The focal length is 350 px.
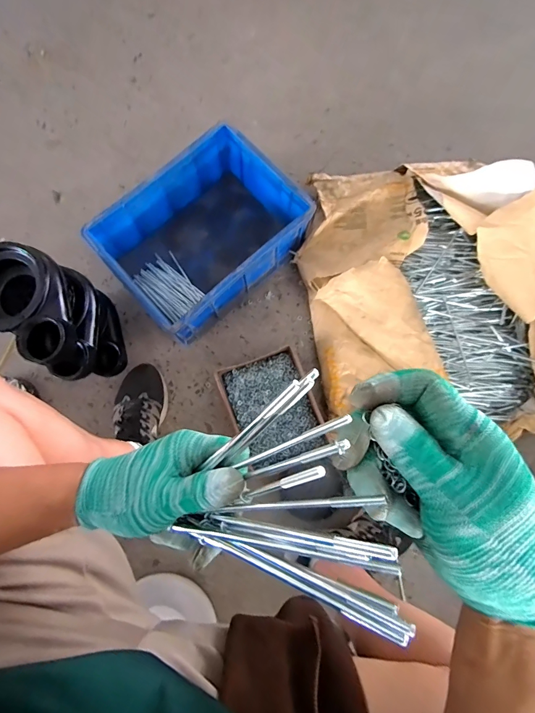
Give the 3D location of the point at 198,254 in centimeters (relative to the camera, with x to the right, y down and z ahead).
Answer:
(-16.9, -25.0, 85.7)

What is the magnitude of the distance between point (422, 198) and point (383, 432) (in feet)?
2.502

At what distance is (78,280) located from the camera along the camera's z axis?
2.106ft

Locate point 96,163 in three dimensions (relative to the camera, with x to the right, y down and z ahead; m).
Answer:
(-0.427, -0.481, 0.872)

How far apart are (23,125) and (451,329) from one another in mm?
1175

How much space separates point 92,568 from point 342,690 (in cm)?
29.8

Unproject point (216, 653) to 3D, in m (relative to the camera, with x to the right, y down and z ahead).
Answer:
(-0.058, 0.339, 0.400)

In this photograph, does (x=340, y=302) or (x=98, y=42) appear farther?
(x=98, y=42)

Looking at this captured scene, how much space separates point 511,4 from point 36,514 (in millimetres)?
1576

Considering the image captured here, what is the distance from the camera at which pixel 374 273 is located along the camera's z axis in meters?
0.716

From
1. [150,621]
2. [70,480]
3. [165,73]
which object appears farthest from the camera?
[165,73]

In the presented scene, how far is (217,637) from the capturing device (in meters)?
0.421

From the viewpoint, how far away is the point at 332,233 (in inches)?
31.72

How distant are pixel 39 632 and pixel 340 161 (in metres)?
1.038

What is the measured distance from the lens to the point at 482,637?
0.207m

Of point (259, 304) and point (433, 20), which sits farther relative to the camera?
point (433, 20)

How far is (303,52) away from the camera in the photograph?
969 mm

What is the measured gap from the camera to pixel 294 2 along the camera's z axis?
3.299ft

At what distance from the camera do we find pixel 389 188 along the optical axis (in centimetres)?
78.8

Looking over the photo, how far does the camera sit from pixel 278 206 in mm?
802

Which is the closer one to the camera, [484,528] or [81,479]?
[484,528]

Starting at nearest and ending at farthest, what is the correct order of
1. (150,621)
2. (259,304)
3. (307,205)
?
(150,621)
(307,205)
(259,304)

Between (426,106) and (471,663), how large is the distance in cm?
111.6
